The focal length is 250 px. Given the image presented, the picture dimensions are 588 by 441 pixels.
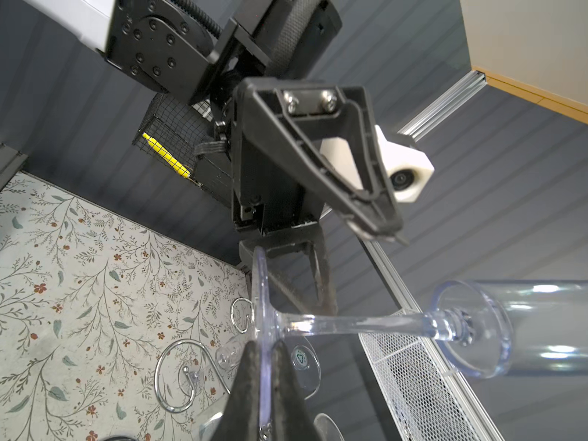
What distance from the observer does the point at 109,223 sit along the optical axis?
1.963 ft

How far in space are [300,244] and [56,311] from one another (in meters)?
0.515

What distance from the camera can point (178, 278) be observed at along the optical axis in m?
0.681

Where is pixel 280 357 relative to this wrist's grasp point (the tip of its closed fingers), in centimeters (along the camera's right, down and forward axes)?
(0.7, -0.5, -1.1)

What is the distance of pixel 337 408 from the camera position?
631 mm

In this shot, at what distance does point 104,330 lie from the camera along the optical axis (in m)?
0.461

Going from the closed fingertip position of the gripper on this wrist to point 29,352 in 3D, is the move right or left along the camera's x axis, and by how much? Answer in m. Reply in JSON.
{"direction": "left", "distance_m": 0.414}

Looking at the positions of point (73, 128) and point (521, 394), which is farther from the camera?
point (73, 128)

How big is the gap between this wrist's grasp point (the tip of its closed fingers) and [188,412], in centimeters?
57.3

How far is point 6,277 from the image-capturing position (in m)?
0.379

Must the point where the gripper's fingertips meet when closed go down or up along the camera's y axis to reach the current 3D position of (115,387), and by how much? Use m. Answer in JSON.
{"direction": "down", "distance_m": 0.241}

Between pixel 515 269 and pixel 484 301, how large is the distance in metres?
0.543

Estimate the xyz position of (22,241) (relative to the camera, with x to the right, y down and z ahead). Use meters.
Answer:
(-0.527, 0.040, 0.423)

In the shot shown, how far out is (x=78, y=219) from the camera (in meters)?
0.538

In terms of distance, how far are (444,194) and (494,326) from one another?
0.646m

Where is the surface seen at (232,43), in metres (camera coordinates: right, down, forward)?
(-0.047, -0.127, 0.182)

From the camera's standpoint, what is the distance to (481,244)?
0.597 m

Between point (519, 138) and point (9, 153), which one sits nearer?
point (9, 153)

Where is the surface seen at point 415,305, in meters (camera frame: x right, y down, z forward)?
(0.275, 0.182, 0.608)

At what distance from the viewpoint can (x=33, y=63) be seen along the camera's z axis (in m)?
0.423

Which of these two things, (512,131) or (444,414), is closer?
(444,414)

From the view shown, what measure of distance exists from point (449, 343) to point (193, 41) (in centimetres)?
23.8

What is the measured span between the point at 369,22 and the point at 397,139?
0.528 meters

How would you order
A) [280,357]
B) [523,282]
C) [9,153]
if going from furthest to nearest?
[9,153]
[523,282]
[280,357]

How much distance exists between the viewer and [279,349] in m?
0.088

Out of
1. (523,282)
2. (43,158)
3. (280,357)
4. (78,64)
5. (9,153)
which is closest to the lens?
(280,357)

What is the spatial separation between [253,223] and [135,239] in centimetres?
60.3
